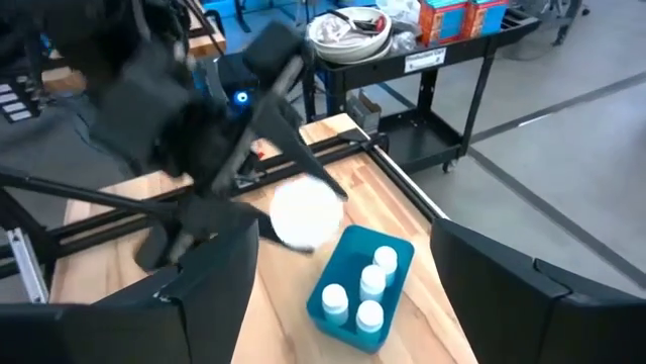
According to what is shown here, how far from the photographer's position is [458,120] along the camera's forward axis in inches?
89.79

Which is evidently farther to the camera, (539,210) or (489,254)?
(539,210)

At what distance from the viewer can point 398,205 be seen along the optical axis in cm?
71.9

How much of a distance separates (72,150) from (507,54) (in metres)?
3.792

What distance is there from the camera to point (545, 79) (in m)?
2.726

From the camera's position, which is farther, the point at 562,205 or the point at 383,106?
the point at 383,106

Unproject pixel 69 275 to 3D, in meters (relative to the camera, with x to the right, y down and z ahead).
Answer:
(-0.496, 0.188, 0.639)

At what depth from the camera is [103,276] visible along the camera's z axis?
2.075ft

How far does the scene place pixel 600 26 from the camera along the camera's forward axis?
3.402m

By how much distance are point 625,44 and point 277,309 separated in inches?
162.63

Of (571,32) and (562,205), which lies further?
(571,32)

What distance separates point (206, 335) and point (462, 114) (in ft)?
8.325

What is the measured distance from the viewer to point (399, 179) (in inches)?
30.07

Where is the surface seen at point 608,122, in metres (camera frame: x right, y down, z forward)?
(1.999, -0.396, 2.256)

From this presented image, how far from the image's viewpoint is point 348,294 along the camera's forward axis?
1.883 feet

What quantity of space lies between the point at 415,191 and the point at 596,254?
140.7 centimetres

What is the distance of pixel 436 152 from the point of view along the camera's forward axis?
1817mm

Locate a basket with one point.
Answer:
(355,288)
